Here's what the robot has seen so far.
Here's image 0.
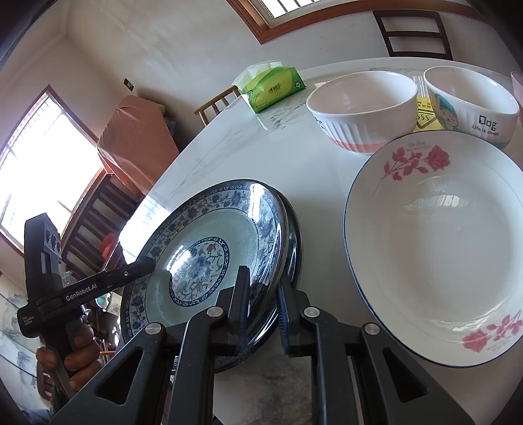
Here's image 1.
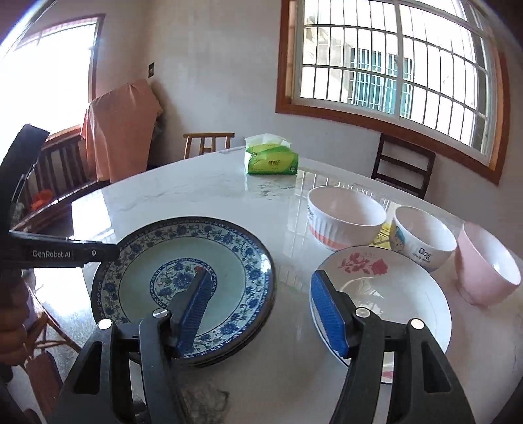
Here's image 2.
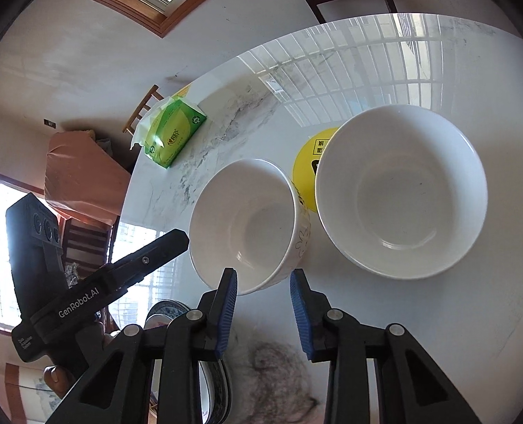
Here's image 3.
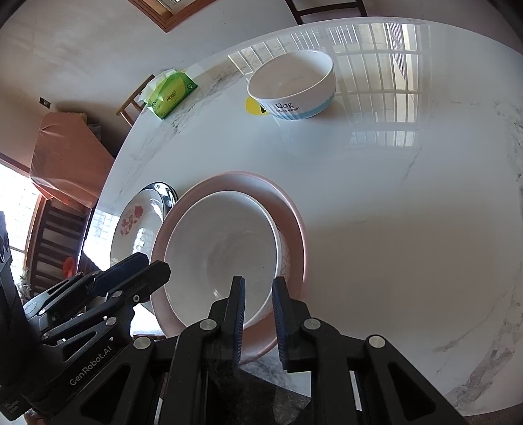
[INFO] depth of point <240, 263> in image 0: 15.7 cm
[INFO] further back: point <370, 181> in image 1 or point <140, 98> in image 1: point <140, 98> in image 1
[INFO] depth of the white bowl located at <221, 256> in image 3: 19.1 cm
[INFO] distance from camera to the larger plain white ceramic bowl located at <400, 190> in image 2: 15.1 cm
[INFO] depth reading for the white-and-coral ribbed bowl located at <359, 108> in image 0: 19.3 cm
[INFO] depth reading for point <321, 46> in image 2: 25.2 cm
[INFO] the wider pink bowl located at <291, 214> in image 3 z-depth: 13.8 cm
